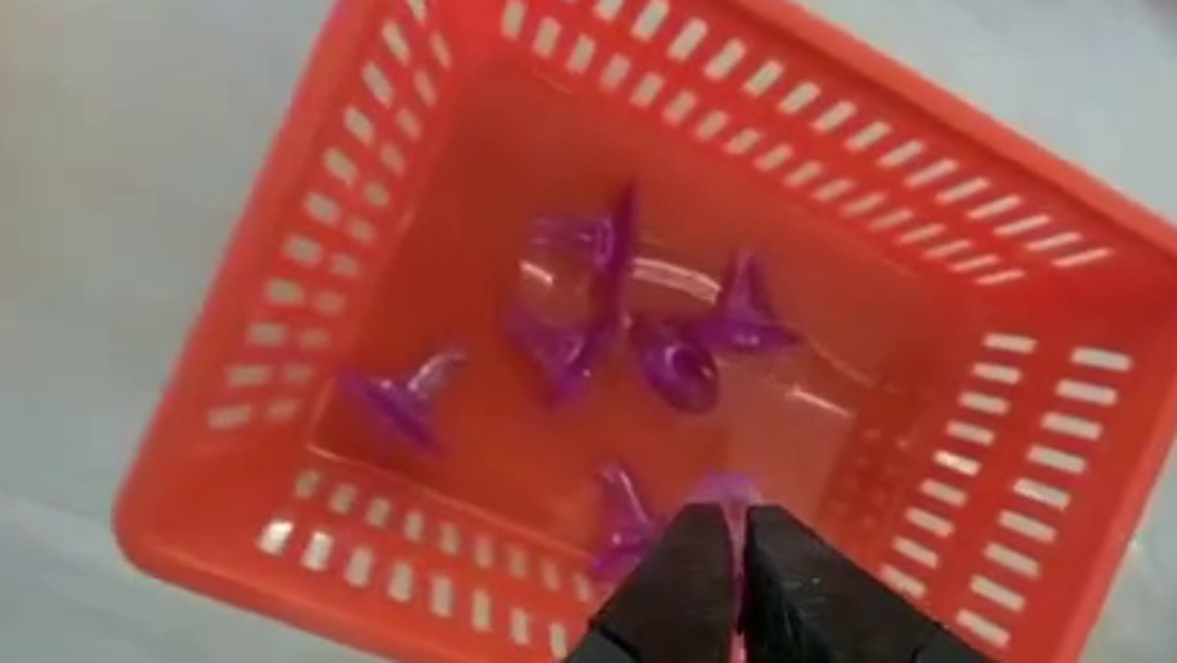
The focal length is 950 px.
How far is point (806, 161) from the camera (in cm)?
18.2
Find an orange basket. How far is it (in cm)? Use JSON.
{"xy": [556, 65], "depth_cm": 18.2}
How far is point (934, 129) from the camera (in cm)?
15.4
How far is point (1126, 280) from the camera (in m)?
0.174
